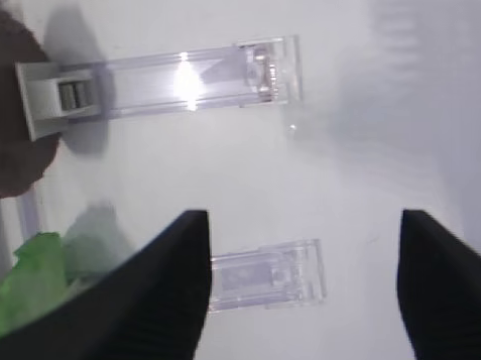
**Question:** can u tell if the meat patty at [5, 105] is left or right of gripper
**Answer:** left

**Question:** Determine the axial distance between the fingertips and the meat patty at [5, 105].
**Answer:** approximately 11.8 centimetres

